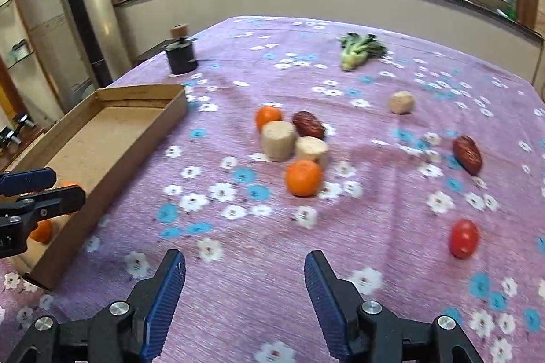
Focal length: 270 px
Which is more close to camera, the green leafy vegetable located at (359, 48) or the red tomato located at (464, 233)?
the red tomato
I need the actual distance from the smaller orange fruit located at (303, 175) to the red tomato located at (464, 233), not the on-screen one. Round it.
15 cm
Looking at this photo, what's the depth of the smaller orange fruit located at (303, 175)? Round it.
23 cm
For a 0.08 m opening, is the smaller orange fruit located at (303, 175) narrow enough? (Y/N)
Y
